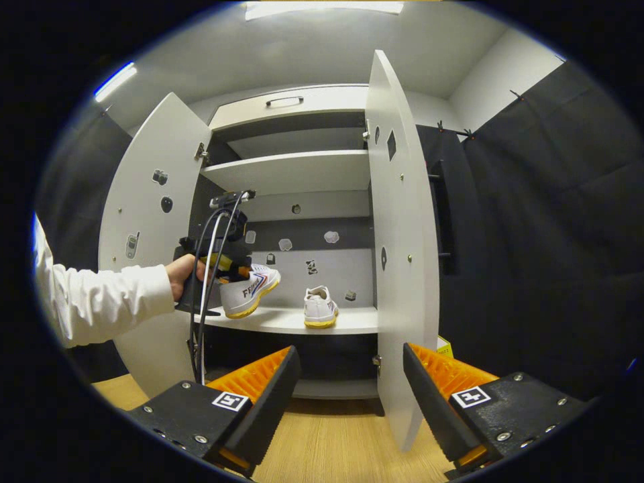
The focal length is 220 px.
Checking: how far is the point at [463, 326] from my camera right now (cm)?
Somewhere near 70.0 centimeters.
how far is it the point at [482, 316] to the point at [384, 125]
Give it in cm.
Approximately 94.0 centimeters.
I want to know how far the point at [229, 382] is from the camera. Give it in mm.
Estimated at 85 millimeters.
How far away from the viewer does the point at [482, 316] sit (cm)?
I'd say 69.1 centimeters.
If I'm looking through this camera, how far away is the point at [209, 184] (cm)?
58.9 centimeters, roughly.
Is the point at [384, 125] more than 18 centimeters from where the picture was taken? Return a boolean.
true
